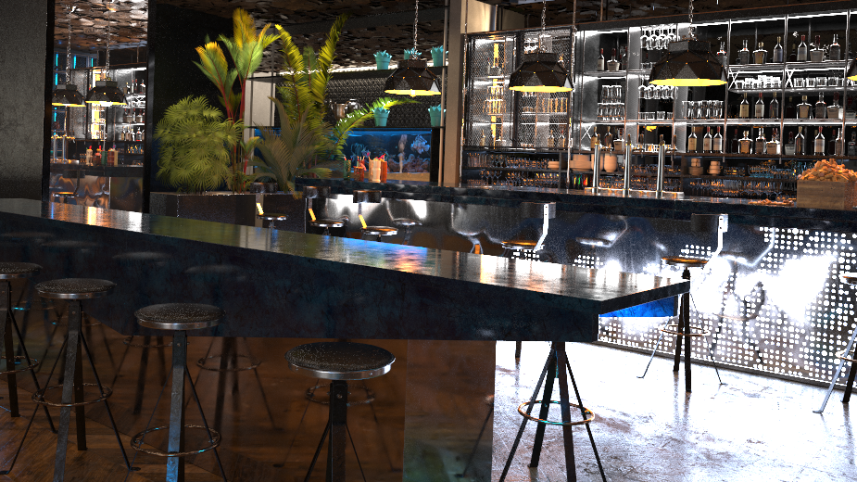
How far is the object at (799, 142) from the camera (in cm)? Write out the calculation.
Endpoints: (799, 126), (799, 155)
Actual size ≈ 29.7 cm
Apparent size = 155 - 126 = 29 px
Focal length ≈ 820 px
Depth = focal length × actual size / apparent size = 820 × 29.7 / 29 = 839.8 cm
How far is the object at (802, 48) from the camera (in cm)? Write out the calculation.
Endpoints: (803, 35), (802, 62)
Actual size ≈ 27.9 cm
Apparent size = √((803 - 802)² + (62 - 35)²) = 27 px
Depth = focal length × actual size / apparent size = 820 × 27.9 / 27 = 847.3 cm
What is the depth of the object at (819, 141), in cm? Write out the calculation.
Endpoints: (819, 126), (819, 155)
Actual size ≈ 29.5 cm
Apparent size = 155 - 126 = 29 px
Depth = focal length × actual size / apparent size = 820 × 29.5 / 29 = 834.1 cm
